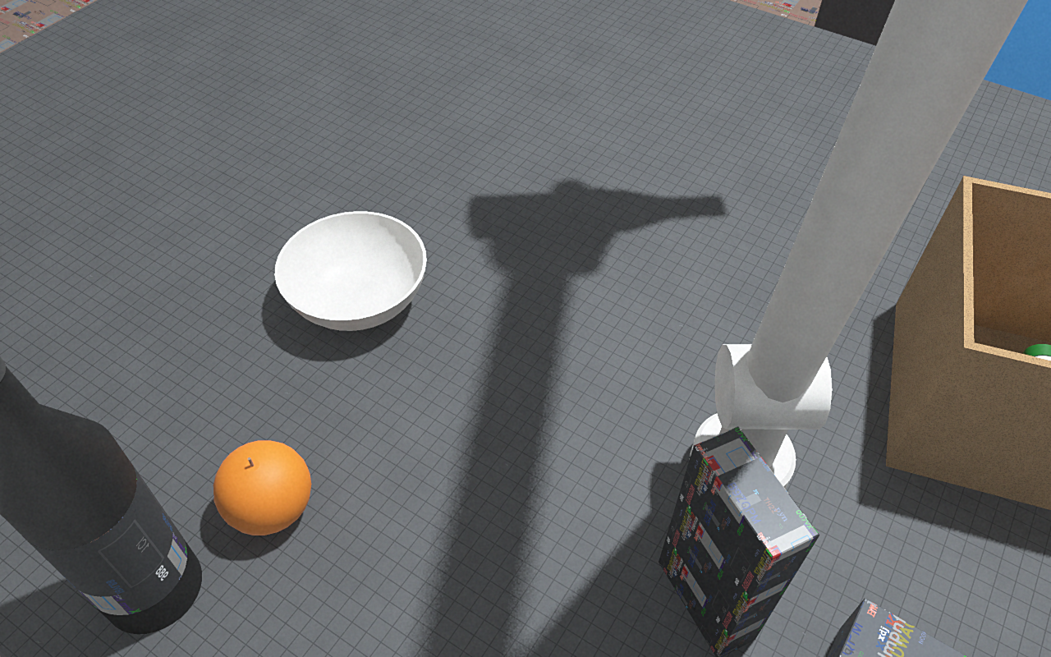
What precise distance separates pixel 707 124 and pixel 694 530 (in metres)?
0.62

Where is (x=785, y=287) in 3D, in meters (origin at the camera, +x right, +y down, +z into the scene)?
(0.163, -0.026, 0.531)

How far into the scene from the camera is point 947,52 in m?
0.36

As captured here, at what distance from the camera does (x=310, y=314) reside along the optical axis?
2.573 ft

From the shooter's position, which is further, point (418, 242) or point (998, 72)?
point (998, 72)

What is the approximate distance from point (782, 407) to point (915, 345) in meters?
0.21

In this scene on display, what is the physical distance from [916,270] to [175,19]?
1.03 m

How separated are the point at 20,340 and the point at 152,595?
36.2 centimetres

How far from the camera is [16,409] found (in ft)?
1.53

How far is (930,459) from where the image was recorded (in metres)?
0.72

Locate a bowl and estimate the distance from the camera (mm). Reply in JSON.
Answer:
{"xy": [351, 269], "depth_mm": 886}

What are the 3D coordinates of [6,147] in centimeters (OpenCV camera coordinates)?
(-62.6, -21.8, 101.8)

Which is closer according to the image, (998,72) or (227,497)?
(227,497)

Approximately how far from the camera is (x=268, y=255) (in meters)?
0.91

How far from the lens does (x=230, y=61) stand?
113.6cm

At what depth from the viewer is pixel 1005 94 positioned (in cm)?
109.7

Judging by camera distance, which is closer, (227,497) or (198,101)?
(227,497)

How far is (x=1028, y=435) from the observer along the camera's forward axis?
0.66 meters
